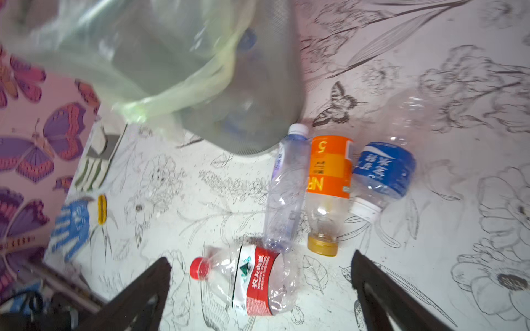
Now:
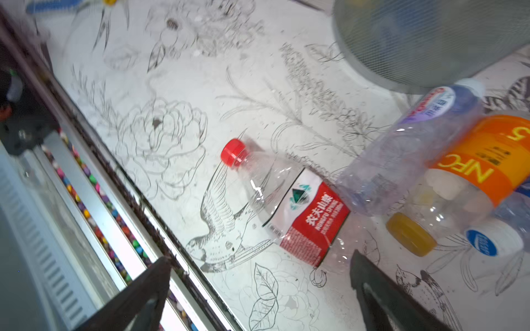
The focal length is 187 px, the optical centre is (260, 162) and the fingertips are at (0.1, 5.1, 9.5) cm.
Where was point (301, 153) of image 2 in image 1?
[242, 233]
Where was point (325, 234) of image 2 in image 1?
[263, 289]
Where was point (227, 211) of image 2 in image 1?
[220, 309]
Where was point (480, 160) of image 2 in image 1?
[315, 175]
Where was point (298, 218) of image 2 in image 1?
[248, 287]
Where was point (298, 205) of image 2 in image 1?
[247, 276]
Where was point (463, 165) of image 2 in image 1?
[311, 183]
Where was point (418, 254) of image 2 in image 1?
[331, 255]
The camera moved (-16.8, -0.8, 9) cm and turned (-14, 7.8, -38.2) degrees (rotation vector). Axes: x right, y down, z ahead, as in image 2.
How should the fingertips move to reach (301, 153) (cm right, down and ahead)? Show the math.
In image 1: (242, 233)
Lens distortion: small
With the camera's turn undone = (242, 233) rotated by (14, -7.8, 38.2) degrees = (194, 155)
Disparity in x = 194 − 301 = -107 px
Pixels from centre = 194 − 260 = -66 px
Depth = (focal length × move right − pixels from centre × move ahead) / disparity = (187 × (-16.8) − (-66) × 9) / (-107) = (-3141.6 − (-594)) / (-107) = -2547.6 / (-107) = 23.8 cm
Right of the camera ≈ 5.3 cm
Down from the camera ≈ -1.0 cm
From the fingertips = (right, down, depth) − fingertips = (5.3, -1.0, 23.8) − (0.1, 5.1, 9.5) = (5.2, -6.1, 14.3) cm
Is that point where the fingertips would close? no
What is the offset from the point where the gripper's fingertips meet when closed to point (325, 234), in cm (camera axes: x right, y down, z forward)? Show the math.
In image 1: (263, 289)
Lens distortion: small
With the camera's turn undone = (263, 289) rotated by (14, -7.8, 38.2) degrees = (181, 206)
Disparity in x = 181 − 325 = -144 px
Pixels from centre = 181 − 260 = -79 px
Depth = (focal length × move right − pixels from centre × move ahead) / disparity = (187 × (-16.8) − (-79) × 9) / (-144) = (-3141.6 − (-711)) / (-144) = -2430.6 / (-144) = 16.9 cm
Right of the camera ≈ 5.9 cm
Down from the camera ≈ 6.1 cm
From the fingertips = (right, down, depth) − fingertips = (5.9, 6.1, 16.9) − (0.1, 5.1, 9.5) = (5.8, 1.0, 7.4) cm
Is that point where the fingertips would close? no
